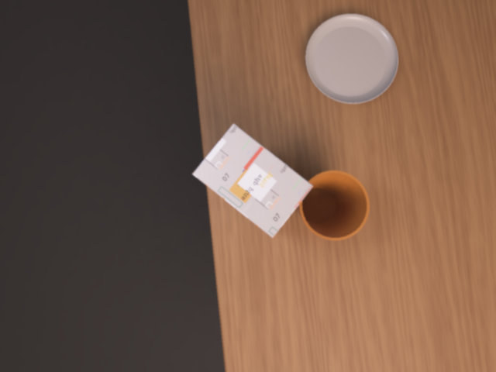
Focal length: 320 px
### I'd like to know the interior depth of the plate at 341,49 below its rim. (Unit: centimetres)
1.0

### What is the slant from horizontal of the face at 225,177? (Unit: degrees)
0

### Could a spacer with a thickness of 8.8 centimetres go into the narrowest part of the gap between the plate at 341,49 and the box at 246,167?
yep

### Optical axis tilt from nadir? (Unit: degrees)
4

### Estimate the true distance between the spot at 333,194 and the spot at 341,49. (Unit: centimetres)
23.2

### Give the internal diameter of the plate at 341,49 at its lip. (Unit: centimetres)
14.1

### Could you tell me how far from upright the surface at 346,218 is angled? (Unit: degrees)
8

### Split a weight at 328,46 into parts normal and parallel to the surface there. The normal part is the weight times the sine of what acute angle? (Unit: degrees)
90

